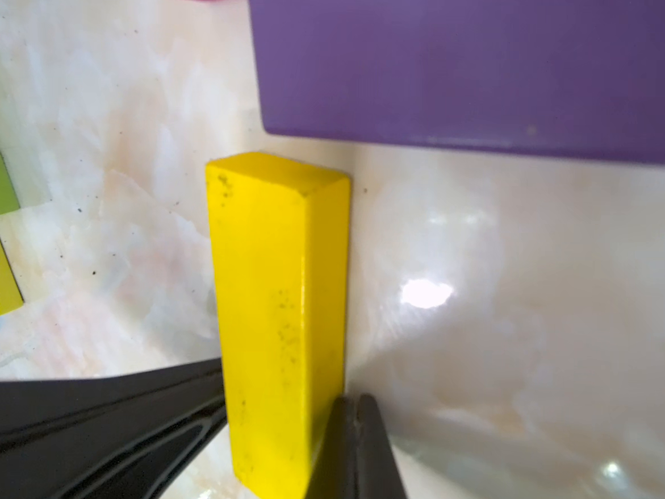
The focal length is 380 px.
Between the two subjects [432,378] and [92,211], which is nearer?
[432,378]

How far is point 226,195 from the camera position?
0.08 metres

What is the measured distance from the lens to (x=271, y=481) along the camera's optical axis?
0.335ft

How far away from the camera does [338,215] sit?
3.03 inches

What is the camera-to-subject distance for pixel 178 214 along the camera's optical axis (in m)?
0.12

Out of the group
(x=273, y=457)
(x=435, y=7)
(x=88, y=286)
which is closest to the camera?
(x=435, y=7)

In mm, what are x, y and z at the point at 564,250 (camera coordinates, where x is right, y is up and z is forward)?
(38, 0, 59)

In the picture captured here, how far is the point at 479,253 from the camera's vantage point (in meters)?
0.07

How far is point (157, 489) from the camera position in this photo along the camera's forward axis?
0.391ft

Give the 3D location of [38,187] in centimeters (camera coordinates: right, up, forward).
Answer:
(-13.7, 2.8, 18.9)

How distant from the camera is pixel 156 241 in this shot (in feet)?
0.45

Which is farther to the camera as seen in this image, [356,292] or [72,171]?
[72,171]

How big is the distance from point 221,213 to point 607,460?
8.5 centimetres

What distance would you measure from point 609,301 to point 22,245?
279 mm

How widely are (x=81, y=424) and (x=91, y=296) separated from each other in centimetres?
11.2

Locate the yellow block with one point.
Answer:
(279,304)

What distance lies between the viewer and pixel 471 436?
83 mm

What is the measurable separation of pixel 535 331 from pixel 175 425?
0.294 ft
